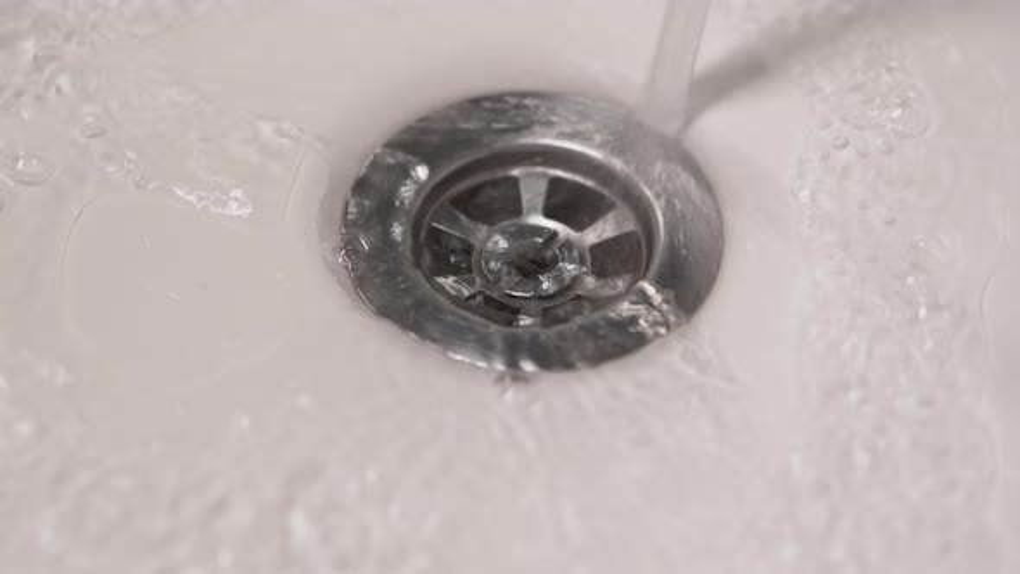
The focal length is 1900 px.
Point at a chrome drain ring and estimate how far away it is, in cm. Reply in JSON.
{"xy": [531, 232], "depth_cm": 33.6}
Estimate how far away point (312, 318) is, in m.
0.298
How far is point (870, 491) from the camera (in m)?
0.278
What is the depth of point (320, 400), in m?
0.288
